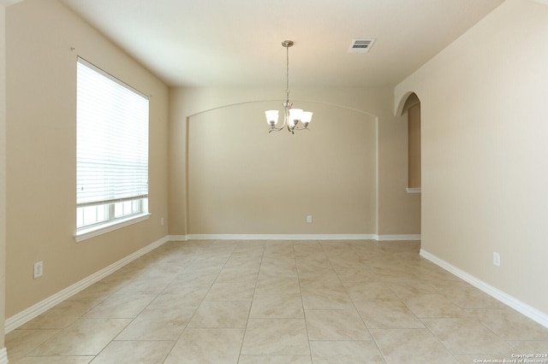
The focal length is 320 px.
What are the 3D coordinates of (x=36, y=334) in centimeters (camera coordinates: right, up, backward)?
(-169, -109, -226)

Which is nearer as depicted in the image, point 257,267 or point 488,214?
point 488,214

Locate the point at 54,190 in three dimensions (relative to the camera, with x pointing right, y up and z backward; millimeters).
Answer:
(-1923, -79, -2779)

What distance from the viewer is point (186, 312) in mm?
2658

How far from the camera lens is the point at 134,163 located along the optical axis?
14.3 feet

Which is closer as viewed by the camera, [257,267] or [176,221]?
[257,267]

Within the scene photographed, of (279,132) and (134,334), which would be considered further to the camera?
(279,132)

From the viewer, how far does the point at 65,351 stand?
2.05 m

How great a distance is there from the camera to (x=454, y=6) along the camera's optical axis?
290cm

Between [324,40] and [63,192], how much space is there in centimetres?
311

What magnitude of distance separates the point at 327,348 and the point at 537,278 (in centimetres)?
183

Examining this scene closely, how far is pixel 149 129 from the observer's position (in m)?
4.85

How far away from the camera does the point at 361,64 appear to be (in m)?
4.42

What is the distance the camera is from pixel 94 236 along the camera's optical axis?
3.41 m

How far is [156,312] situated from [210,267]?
1335 mm

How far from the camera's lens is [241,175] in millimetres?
5730

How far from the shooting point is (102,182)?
3566 millimetres

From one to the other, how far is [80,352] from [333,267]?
2786 mm

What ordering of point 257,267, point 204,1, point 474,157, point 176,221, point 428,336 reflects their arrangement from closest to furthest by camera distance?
point 428,336 → point 204,1 → point 474,157 → point 257,267 → point 176,221

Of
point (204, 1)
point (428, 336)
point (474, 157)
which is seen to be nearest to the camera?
point (428, 336)

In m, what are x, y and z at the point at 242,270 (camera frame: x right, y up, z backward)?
(-0.38, -1.08, -3.87)

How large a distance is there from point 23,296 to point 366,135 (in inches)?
204

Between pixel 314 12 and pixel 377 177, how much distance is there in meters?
3.42
